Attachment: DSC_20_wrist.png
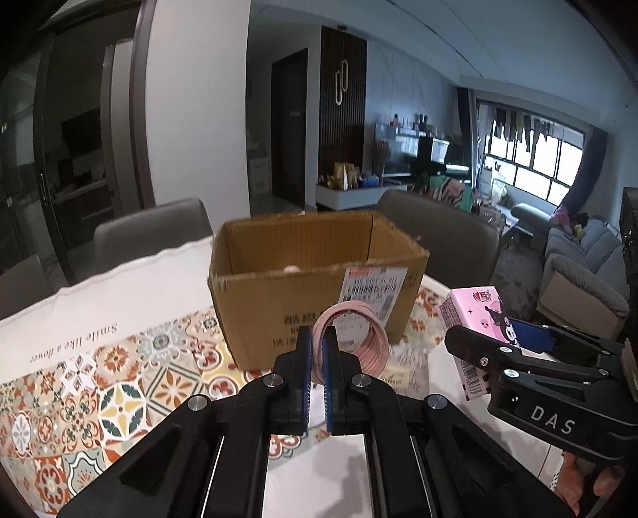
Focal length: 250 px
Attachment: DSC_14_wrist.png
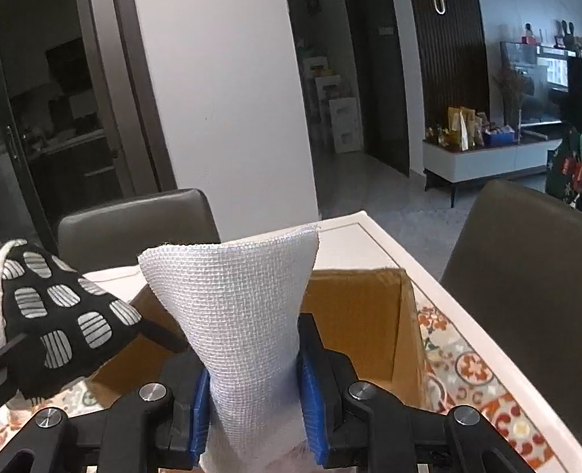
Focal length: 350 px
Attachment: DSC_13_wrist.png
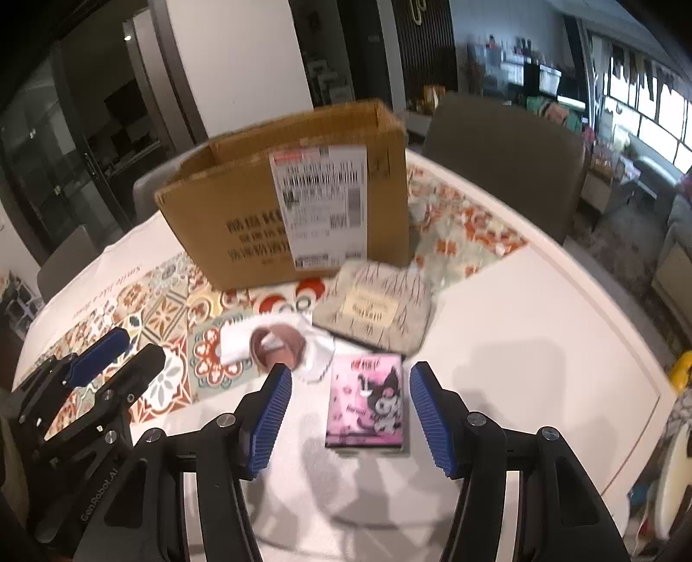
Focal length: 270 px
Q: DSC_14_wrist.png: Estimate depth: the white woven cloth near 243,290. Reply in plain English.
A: From the lens, the white woven cloth near 243,290 is about 0.082 meters away.
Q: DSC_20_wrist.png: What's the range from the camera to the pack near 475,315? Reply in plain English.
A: The pack near 475,315 sits 0.130 meters from the camera.
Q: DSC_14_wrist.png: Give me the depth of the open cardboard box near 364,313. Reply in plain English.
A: From where the picture was taken, the open cardboard box near 364,313 is about 0.301 meters away.
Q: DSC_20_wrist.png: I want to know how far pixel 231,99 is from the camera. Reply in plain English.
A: The depth of pixel 231,99 is 1.081 meters.
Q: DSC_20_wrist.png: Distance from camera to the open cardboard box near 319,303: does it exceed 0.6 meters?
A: no
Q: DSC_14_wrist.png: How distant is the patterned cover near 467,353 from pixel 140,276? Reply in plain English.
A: As the crow flies, pixel 140,276 to the patterned cover near 467,353 is 0.546 meters.
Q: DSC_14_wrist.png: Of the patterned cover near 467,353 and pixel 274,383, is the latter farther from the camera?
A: no
